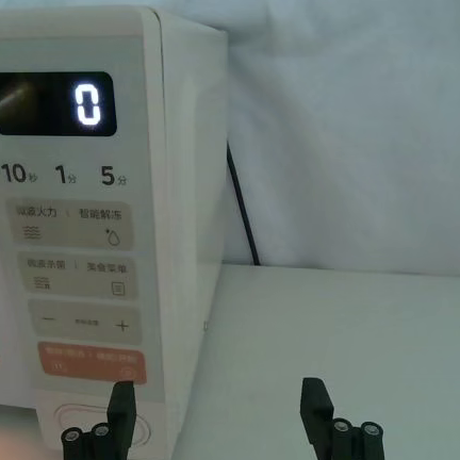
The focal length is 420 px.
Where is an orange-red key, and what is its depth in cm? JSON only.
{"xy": [89, 364], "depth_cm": 21.7}
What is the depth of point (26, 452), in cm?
27.1
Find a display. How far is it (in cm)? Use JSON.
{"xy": [86, 105], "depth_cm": 15.9}
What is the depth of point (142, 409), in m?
0.225
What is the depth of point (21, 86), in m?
0.159
